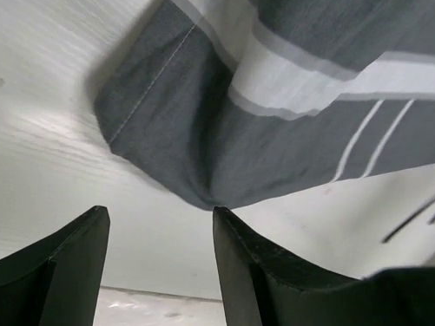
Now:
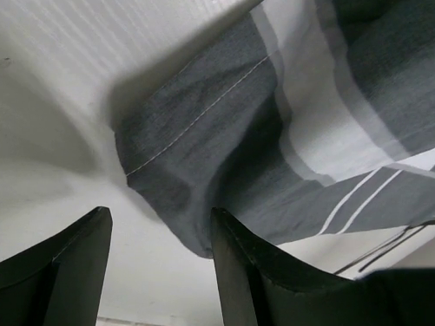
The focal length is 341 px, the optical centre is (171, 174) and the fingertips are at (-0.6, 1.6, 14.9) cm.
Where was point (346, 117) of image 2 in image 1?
[265, 52]
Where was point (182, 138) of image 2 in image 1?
[141, 105]
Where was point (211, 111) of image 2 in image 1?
[160, 79]
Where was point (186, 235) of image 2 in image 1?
[181, 190]
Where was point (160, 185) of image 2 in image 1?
[136, 146]
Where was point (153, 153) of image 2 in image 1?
[121, 121]
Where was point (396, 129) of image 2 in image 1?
[314, 50]
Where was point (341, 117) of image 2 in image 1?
[261, 53]
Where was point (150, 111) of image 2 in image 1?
[109, 90]
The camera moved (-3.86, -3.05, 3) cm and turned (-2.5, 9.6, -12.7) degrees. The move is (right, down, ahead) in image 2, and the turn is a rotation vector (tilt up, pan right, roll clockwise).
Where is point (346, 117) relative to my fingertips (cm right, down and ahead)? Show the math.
Same point in image 1: (265, 52)
Lens distortion: small
With the camera's turn undone = (265, 52) rotated by (2.5, -9.6, 12.7) degrees = (232, 57)
Disparity in x = 232 − 346 = -114 px
Pixels from centre = 232 − 171 = 61 px
Depth = (focal length × move right − pixels from centre × move ahead) / disparity = (341 × (-3.86) − 61 × 3) / (-114) = (-1316.26 − 183) / (-114) = -1499.26 / (-114) = 13.2 cm
Right of the camera = (x − centre x) × depth / focal length = (346 − 171) × 13.2 / 341 = 6.8 cm
Down from the camera = (y − centre y) × depth / focal length = (117 − 174) × 13.2 / 341 = -2.2 cm
Offset = (right, down, depth) − fingertips = (6.8, -2.2, 13.2) − (-0.6, 1.6, 14.9) = (7.4, -3.8, -1.7) cm
Would the fingertips close on that exact spot? no
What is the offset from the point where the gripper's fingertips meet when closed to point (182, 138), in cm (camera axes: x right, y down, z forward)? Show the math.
Same point in image 1: (141, 105)
Lens distortion: small
With the camera's turn undone = (141, 105) rotated by (2.5, -9.6, 12.7) degrees = (100, 76)
Disparity in x = 100 − 182 = -82 px
Pixels from centre = 100 − 171 = -71 px
Depth = (focal length × move right − pixels from centre × move ahead) / disparity = (341 × (-3.86) − (-71) × 3) / (-82) = (-1316.26 − (-213)) / (-82) = -1103.26 / (-82) = 13.5 cm
Right of the camera = (x − centre x) × depth / focal length = (182 − 171) × 13.5 / 341 = 0.4 cm
Down from the camera = (y − centre y) × depth / focal length = (138 − 174) × 13.5 / 341 = -1.4 cm
Offset = (right, down, depth) − fingertips = (0.4, -1.4, 13.5) − (-0.6, 1.6, 14.9) = (1.0, -3.0, -1.4) cm
Would the fingertips close on that exact spot? no
